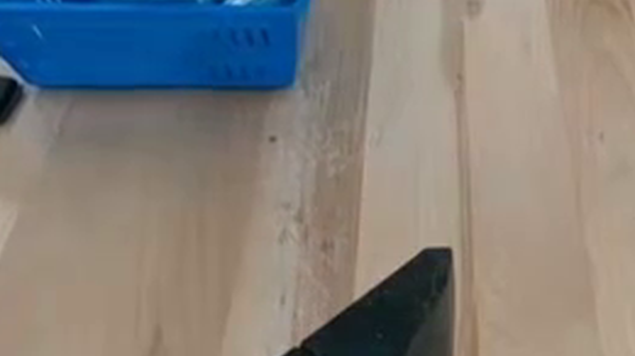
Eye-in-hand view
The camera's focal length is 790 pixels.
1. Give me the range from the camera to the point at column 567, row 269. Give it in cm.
Approximately 30.6 cm.
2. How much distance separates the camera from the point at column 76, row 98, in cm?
Approximately 40.5 cm.
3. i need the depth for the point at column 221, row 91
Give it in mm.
Approximately 398 mm.
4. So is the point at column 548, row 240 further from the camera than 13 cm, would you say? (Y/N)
Y.
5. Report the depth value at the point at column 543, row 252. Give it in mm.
Approximately 313 mm.
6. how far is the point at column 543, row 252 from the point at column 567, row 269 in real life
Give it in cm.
Approximately 1.2 cm.
